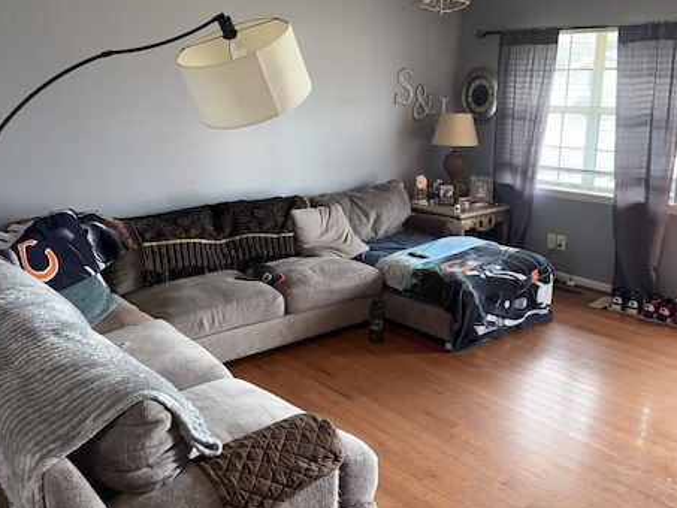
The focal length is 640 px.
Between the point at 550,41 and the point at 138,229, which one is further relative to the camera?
the point at 550,41

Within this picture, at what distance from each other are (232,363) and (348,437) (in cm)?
175

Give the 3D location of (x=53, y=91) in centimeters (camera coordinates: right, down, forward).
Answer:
(-161, -92, 375)

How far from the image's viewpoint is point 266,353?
13.0 feet

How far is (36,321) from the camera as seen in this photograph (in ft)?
6.97

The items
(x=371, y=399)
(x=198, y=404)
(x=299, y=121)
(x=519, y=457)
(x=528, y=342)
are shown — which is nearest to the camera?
(x=198, y=404)

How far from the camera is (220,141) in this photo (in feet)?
14.7

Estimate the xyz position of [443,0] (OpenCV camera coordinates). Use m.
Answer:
(0.46, -1.11, 2.76)

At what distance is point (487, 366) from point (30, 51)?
3.13 metres

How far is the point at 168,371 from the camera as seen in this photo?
105 inches

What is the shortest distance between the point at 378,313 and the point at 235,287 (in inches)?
36.4

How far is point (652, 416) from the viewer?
10.3 feet

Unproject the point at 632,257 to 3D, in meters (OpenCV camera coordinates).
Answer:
(2.20, 0.03, 4.61)

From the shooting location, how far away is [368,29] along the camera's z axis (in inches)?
200

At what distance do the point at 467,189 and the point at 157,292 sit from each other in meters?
3.04

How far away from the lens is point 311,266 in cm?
412

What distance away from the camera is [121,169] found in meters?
4.09

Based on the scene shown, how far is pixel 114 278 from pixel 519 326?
8.50 ft

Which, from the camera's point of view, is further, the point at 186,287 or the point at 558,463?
the point at 186,287

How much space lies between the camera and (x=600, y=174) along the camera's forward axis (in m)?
4.92

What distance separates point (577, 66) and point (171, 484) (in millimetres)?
4470

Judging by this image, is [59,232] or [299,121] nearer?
[59,232]

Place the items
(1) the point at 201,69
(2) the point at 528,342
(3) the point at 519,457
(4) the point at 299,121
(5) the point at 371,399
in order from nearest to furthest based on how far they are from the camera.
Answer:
(1) the point at 201,69
(3) the point at 519,457
(5) the point at 371,399
(2) the point at 528,342
(4) the point at 299,121
